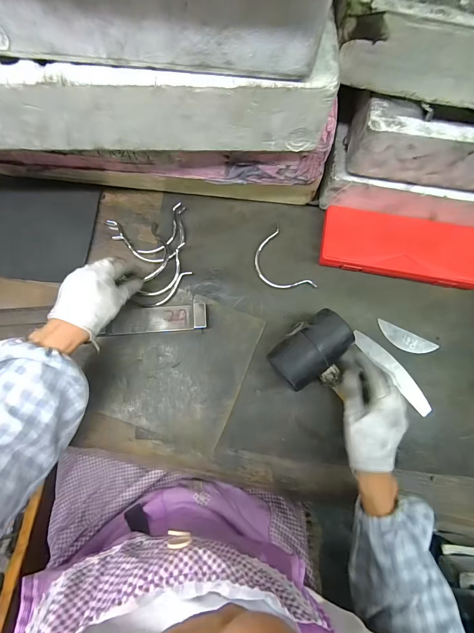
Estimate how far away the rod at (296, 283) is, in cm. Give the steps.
Edge pixels: (276, 228), (317, 288)
True span ~ 11.6 cm
Span in the image = sqrt((317 - 276)**2 + (288 - 228)**2) = 73 px
Focal length ~ 320 px
Distance = focal length * true span / span in the image = 320 * 11.6 / 73 = 50.8 cm
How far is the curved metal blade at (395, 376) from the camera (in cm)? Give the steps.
Edge pixels: (355, 330), (430, 412)
True span ~ 16.9 cm
Span in the image = sqrt((430 - 355)**2 + (412 - 330)**2) = 111 px
Distance = focal length * true span / span in the image = 320 * 16.9 / 111 = 48.7 cm
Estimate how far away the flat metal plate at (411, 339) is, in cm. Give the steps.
Edge pixels: (377, 320), (438, 348)
True span ~ 10.6 cm
Span in the image = sqrt((438 - 377)**2 + (348 - 320)**2) = 67 px
Distance = focal length * true span / span in the image = 320 * 10.6 / 67 = 50.6 cm
